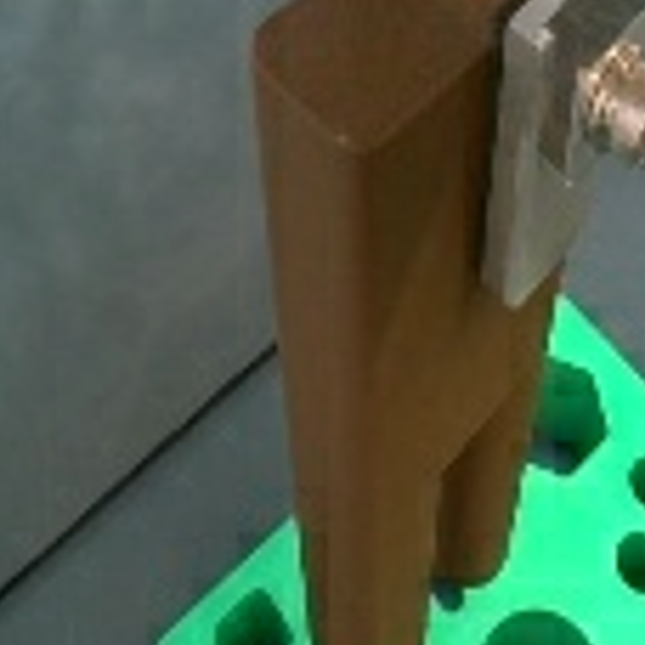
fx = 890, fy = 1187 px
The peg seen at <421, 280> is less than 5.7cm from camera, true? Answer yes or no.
No.

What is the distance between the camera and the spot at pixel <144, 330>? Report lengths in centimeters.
It's about 45.5cm away.

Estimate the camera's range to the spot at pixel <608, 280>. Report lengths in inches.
Roughly 19.7in.

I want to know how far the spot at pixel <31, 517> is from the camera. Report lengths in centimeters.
I'd say 43.5cm.

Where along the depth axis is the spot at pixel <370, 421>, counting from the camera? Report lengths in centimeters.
Depth: 14.1cm.

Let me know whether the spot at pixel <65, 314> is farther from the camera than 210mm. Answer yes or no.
Yes.

